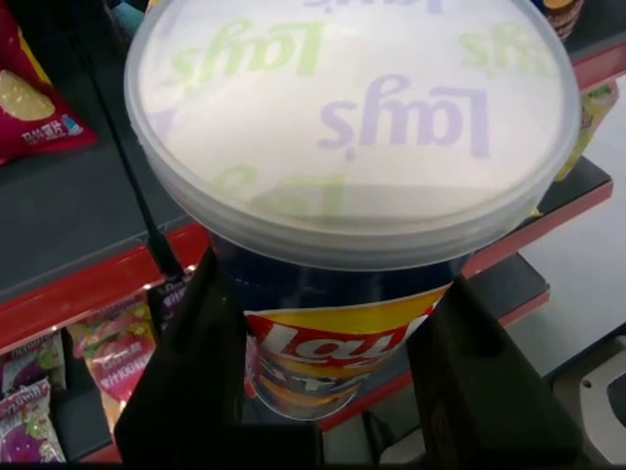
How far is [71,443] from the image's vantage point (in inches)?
24.97

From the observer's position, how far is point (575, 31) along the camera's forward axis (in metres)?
0.481

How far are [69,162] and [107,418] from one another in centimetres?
44.4

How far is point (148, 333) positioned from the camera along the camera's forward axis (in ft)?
2.281

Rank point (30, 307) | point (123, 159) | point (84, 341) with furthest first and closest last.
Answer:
1. point (84, 341)
2. point (123, 159)
3. point (30, 307)

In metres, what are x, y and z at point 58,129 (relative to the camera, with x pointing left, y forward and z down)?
(0.252, 0.406, -0.104)

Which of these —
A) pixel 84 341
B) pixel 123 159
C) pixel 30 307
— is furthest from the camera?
pixel 84 341

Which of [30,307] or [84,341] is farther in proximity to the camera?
[84,341]

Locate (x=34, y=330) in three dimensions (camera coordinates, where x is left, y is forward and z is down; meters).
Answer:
(0.227, 0.331, 0.078)

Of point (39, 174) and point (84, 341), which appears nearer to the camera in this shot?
point (39, 174)

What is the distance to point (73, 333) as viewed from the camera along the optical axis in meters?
0.715

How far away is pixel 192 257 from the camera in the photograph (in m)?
0.362

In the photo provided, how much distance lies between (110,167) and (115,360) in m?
0.396

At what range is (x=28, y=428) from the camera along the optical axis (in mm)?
616

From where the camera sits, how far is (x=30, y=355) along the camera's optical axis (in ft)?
2.317

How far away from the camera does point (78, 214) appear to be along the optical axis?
364mm

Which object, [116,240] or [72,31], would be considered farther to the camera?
[72,31]

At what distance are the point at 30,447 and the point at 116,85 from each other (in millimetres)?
545

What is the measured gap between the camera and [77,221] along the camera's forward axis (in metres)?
0.358

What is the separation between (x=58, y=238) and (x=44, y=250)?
0.55 inches

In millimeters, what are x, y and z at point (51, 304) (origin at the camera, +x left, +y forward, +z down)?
(210, 327, 56)

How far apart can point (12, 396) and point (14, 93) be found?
50.6cm
